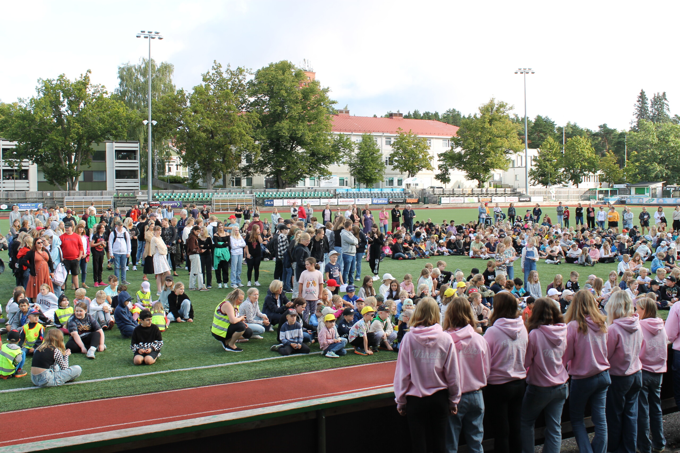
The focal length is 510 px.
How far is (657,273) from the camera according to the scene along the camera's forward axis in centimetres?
1202

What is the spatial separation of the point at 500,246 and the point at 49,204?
38.5 metres

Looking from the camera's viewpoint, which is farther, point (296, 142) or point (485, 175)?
point (485, 175)

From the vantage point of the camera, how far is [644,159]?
2633 inches

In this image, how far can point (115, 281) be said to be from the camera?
1012 cm

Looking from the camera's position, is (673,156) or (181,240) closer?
(181,240)

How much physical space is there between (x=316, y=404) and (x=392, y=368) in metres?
4.66

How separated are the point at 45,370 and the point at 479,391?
20.0ft

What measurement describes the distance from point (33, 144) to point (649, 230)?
2097 inches

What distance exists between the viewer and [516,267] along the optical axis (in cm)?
1756

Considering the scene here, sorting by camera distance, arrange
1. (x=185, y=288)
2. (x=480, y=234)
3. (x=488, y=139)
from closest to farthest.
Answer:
(x=185, y=288) → (x=480, y=234) → (x=488, y=139)

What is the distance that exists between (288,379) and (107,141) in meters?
49.5

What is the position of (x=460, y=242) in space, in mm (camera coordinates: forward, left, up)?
(20328, -4846, -638)

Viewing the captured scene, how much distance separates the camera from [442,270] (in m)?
13.2

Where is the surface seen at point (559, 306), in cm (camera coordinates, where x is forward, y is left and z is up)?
(431, -186, -68)

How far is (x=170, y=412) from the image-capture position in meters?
6.22

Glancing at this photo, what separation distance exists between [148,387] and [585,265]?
15.6 m

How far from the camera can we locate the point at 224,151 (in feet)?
163

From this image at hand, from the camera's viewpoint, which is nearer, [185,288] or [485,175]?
[185,288]

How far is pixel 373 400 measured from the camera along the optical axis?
12.4 feet

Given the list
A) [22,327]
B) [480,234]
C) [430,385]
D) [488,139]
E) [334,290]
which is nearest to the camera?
[430,385]

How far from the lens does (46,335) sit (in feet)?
23.6

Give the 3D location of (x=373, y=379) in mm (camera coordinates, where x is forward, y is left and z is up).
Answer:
(7438, -485, -2250)
